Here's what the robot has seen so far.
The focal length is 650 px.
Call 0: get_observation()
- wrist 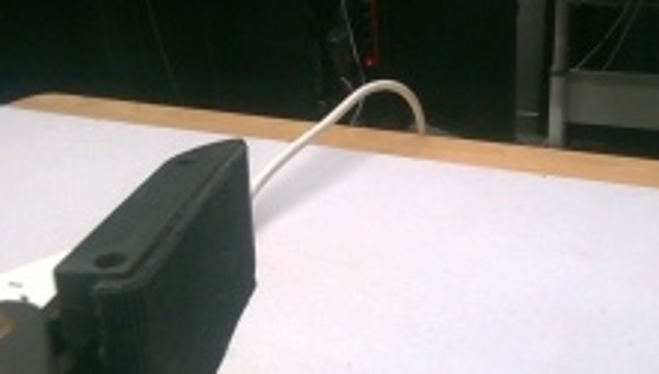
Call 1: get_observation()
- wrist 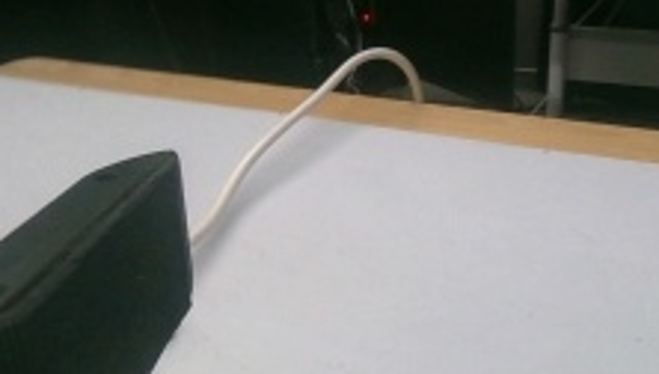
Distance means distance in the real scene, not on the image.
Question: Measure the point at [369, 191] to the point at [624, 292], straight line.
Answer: 0.16 m

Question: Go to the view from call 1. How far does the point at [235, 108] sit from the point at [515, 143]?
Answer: 0.22 m

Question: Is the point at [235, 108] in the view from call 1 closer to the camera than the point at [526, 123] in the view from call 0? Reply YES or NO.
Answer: YES

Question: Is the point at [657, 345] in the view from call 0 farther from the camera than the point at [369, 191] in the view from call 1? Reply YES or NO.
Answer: NO

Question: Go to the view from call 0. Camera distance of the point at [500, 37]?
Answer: 2.08 m

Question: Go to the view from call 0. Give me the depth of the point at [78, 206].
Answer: 0.44 m

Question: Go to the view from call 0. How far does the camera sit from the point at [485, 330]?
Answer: 0.28 m

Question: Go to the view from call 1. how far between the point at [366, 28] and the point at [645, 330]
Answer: 2.12 m

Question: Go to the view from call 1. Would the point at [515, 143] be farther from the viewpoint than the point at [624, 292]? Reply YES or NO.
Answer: YES

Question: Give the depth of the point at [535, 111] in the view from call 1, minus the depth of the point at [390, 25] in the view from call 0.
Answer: -0.42 m

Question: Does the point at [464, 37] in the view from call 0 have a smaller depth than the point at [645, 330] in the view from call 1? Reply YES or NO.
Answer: NO

